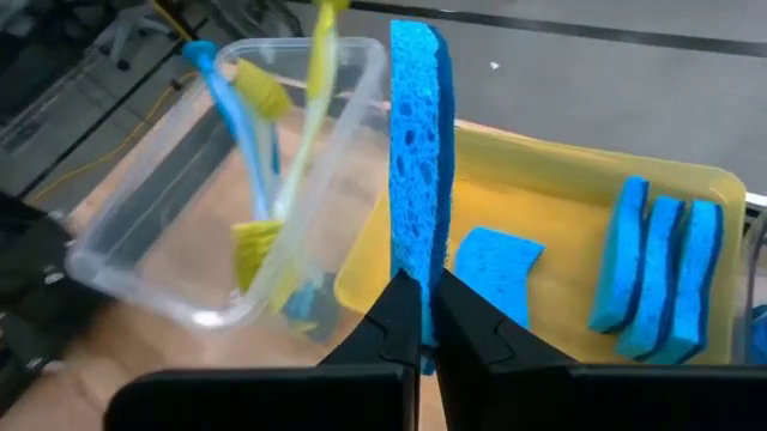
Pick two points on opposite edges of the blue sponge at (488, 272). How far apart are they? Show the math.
Actual span ≈ 5.9 cm
Opposite edges: (456, 263), (525, 283)
Span in pixels = √((525 − 456)² + (283 − 263)²) = 72 px
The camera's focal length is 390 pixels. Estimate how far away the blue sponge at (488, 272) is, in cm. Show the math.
Depth = focal length × actual span / span in pixels = 390 × 5.9 / 72 = 32.0 cm
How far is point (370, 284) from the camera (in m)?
0.357
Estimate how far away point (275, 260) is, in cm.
24.2
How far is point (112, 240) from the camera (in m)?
0.304
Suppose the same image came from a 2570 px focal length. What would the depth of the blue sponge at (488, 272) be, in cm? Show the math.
Depth = focal length × actual span / span in pixels = 2570 × 5.9 / 72 = 210.6 cm
